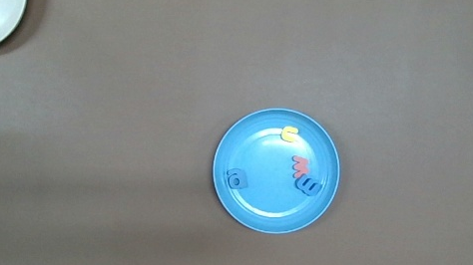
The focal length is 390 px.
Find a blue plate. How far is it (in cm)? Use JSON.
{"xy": [275, 168], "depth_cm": 62.2}
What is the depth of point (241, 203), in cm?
62.5
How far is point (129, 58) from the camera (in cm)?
60.5
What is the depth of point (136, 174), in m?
0.627
